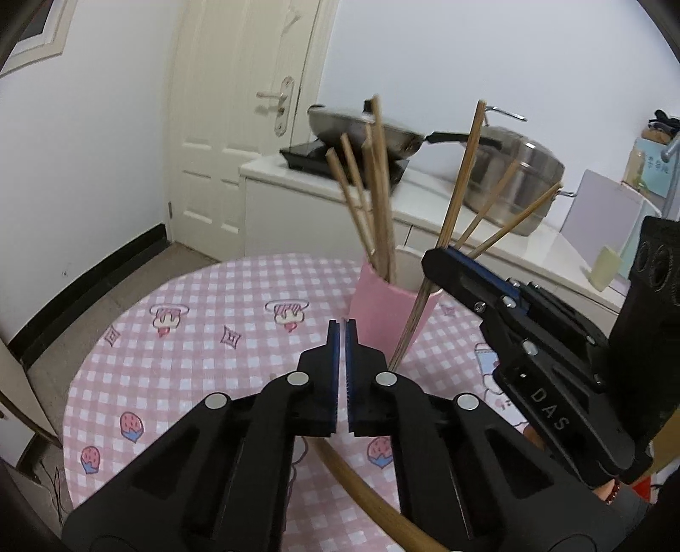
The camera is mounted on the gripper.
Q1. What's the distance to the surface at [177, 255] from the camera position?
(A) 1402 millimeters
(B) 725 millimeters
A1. A

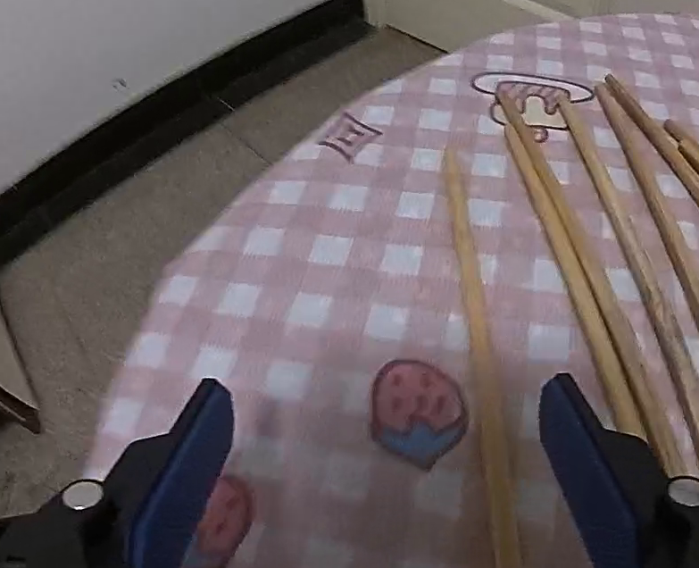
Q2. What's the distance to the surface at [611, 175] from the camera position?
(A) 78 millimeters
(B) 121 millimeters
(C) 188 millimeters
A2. C

